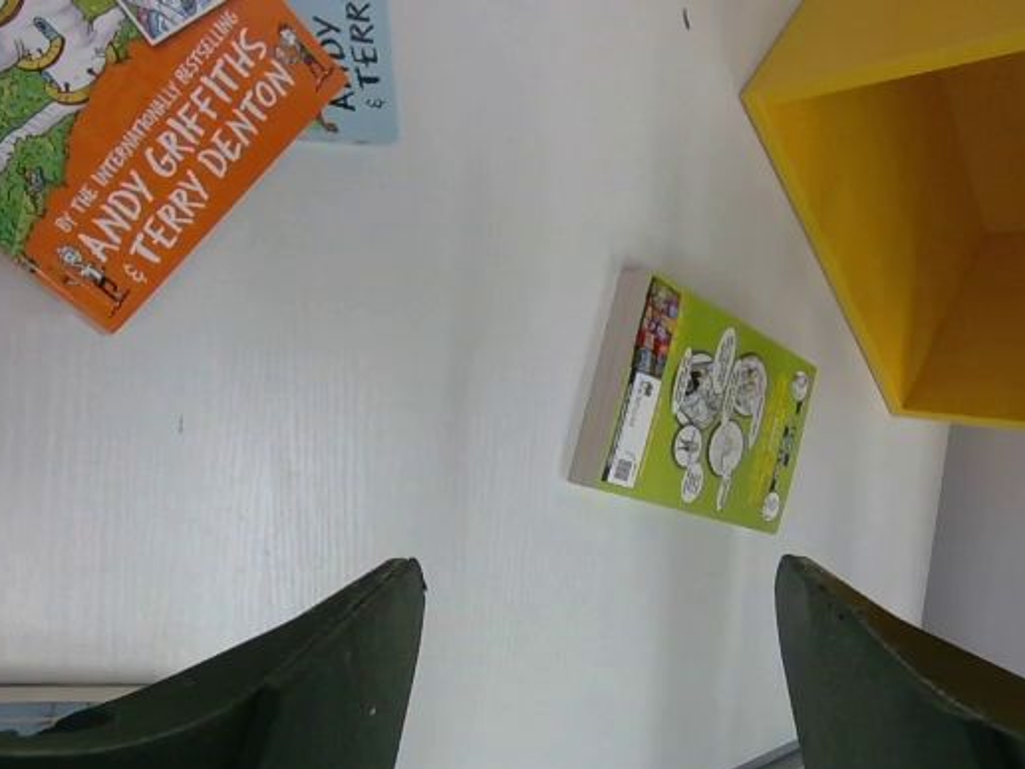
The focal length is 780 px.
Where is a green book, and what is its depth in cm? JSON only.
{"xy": [698, 402], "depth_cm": 49.3}
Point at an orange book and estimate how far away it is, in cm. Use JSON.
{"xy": [112, 124], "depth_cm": 24.6}
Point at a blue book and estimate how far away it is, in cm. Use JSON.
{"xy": [350, 28], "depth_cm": 31.6}
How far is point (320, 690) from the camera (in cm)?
9.8
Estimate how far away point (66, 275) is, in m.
0.244
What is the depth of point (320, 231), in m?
0.338
